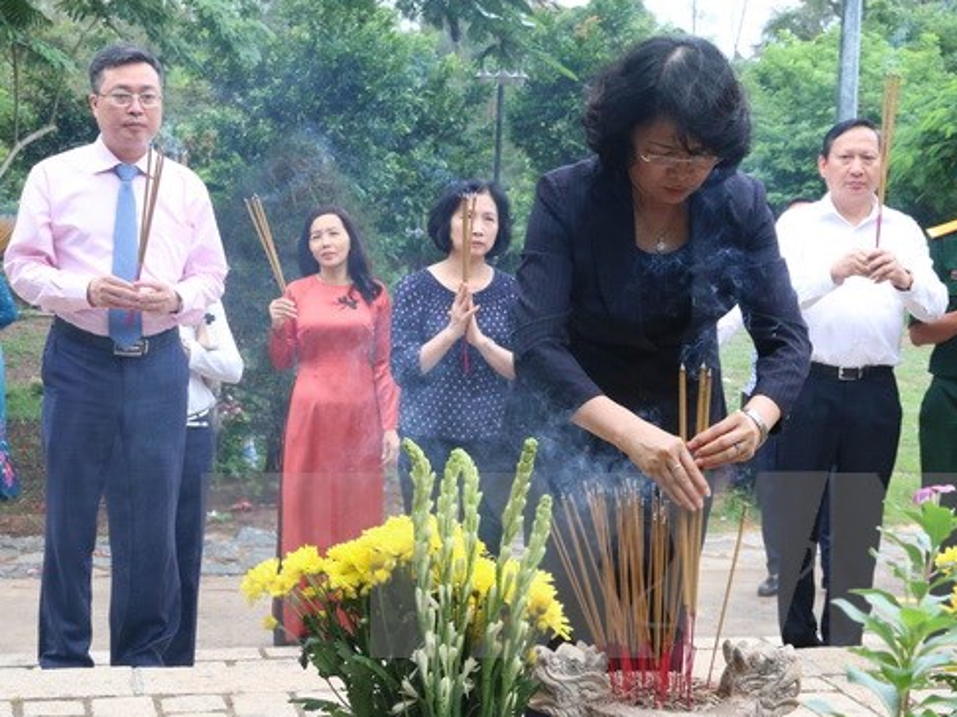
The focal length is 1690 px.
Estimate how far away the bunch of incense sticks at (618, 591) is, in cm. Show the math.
Edge pixels: (638, 478), (626, 697)
True span ≈ 36.1 cm
Span in the image = √((638 - 626)² + (697 - 478)²) = 219 px
Distance = focal length × true span / span in the image = 1690 × 36.1 / 219 = 278.6 cm
